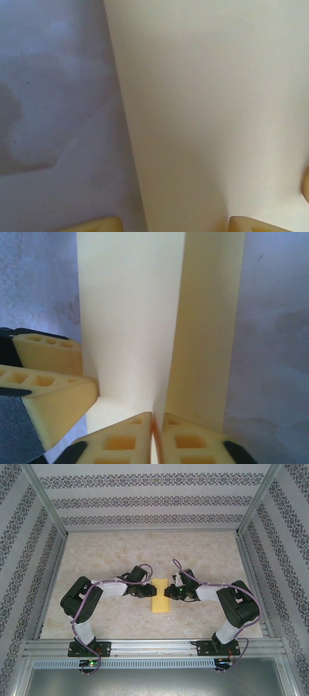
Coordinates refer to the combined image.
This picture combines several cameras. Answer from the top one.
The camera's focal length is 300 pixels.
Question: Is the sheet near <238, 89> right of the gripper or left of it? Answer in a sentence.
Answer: With the gripper as reference, the sheet near <238, 89> sits to the right.

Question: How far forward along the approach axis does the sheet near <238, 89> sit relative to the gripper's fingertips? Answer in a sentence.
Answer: The sheet near <238, 89> lies ahead of the gripper tips, along the gripper axis, by 0.02 metres.

